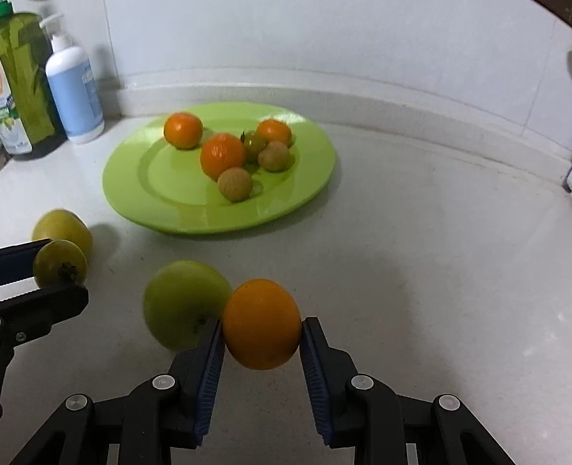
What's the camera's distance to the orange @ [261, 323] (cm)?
Depth: 10.4 centimeters.
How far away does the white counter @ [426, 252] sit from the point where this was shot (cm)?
Depth: 21.7 centimeters.
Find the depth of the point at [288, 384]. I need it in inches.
I'd say 5.8 inches.
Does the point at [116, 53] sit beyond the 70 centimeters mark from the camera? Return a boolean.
False
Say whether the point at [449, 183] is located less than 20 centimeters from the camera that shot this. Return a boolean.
False
